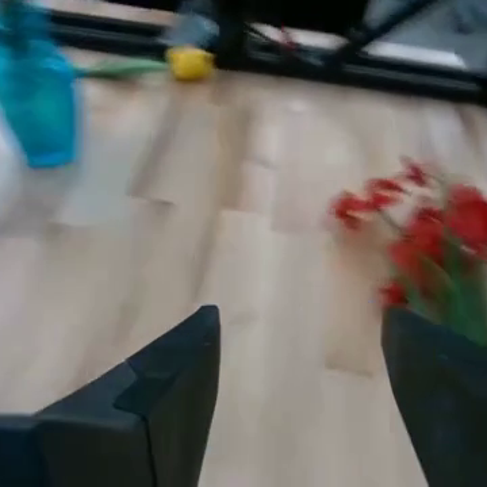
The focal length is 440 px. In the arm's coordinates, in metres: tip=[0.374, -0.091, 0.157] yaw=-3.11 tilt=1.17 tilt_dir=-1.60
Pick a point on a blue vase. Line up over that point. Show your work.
Blue vase: at (31, 92)
Going straight down, the gripper lands: below the picture
Error right in the picture ≈ -0.187 m
Error up in the picture ≈ 0.272 m
Picture right, in the arm's axes = (cos(yaw), sin(yaw)) = (cos(-3.11), sin(-3.11)) = (-1.000, -0.032)
Picture up, in the arm's axes = (-sin(yaw), cos(yaw)) = (0.032, -1.000)
Move = error right × picture right + error up × picture up = -0.187 × (-1.000, -0.032) + 0.272 × (0.032, -1.000) = (0.196, -0.266) m
Goal = tip + move = (0.374, -0.091) + (0.196, -0.266) = (0.570, -0.357) m
Distance to move = √(0.196² + (-0.266)²) = 0.330 m
Lined up to begin with (within 0.02 m)? 0.330 ≥ 0.02, so no
